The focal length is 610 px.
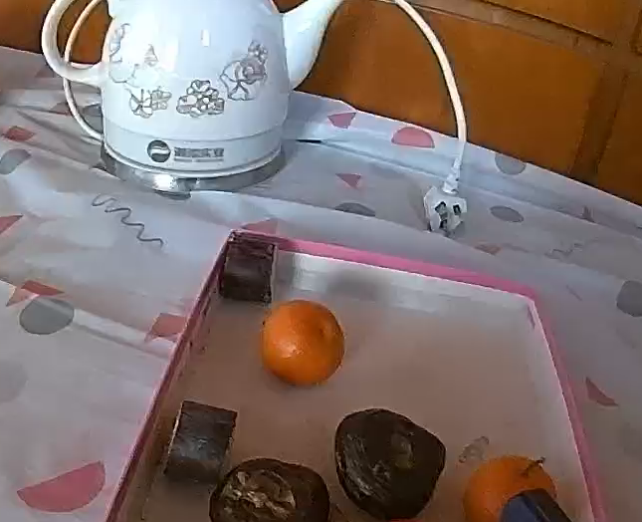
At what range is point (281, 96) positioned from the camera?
454mm

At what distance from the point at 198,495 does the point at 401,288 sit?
0.179m

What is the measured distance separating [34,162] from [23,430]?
27.0 cm

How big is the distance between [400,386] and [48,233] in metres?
0.243

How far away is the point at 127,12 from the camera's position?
0.407 metres

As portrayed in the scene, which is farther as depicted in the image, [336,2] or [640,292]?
[336,2]

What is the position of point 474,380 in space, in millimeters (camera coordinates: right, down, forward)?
(83, 62, 316)

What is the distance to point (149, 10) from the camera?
39.9 centimetres

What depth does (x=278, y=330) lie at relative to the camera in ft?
0.913

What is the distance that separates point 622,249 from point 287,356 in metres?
0.356

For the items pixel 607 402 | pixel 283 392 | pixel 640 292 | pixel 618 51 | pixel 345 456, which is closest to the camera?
pixel 345 456

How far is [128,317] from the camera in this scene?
31.6 cm

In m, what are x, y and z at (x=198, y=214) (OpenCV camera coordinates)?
(-0.083, -0.032, 0.411)

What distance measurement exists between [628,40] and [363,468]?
1.513 feet

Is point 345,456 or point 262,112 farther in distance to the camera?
point 262,112

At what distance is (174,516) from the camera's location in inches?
8.54

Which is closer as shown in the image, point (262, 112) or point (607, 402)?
point (607, 402)

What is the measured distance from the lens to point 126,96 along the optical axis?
0.417 metres

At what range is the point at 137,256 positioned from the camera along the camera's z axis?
1.177 ft

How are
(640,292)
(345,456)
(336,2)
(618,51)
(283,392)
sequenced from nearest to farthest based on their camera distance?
(345,456) → (283,392) → (640,292) → (336,2) → (618,51)

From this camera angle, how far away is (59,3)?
0.411 meters

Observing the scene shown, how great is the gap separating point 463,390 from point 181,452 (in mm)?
157

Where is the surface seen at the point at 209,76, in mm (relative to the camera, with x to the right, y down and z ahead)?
(-74, -129, 405)
